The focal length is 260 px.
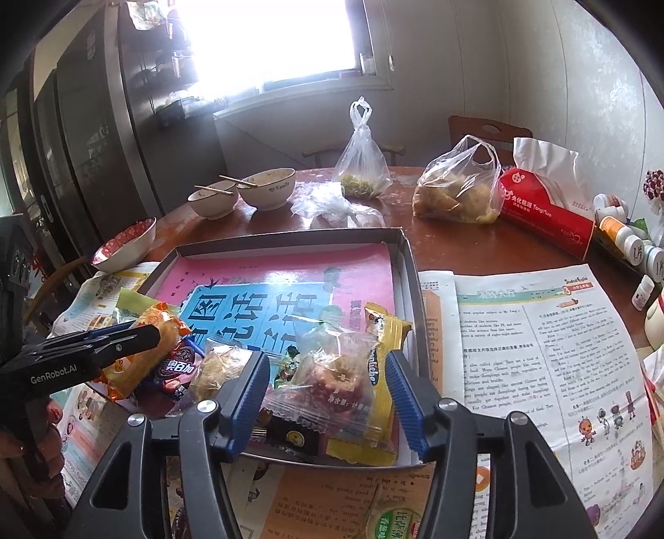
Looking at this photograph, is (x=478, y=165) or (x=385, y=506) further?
(x=478, y=165)

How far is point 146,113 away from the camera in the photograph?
23.47 inches

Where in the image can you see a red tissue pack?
[544,211]

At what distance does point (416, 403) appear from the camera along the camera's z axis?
3.08 inches

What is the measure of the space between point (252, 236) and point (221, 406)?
0.248m

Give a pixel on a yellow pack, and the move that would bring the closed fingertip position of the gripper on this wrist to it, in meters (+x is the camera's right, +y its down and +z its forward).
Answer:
(384,331), offset (0.034, -0.011, 0.027)

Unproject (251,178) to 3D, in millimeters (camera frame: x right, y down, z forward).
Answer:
(-160, -230, 472)

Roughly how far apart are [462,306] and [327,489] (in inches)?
7.59

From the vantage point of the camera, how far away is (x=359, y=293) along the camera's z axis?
9.19 inches

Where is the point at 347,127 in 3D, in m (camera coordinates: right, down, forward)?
(0.086, -0.791, 1.050)

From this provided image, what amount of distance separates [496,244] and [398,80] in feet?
3.522

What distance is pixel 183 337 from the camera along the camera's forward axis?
0.633ft

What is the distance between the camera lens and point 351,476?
0.128m

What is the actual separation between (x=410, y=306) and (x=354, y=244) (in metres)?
0.106

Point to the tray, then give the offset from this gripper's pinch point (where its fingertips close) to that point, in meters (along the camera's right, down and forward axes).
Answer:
(410, 265), offset (0.071, -0.058, 0.090)

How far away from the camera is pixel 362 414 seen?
122 millimetres

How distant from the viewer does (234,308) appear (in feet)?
0.797

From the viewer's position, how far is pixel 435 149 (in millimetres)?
1034

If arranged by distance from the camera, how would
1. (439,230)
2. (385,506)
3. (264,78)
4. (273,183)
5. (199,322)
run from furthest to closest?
(264,78)
(273,183)
(439,230)
(199,322)
(385,506)

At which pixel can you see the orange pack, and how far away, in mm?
(163, 328), 180 mm

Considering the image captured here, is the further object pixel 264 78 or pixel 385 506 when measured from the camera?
pixel 264 78
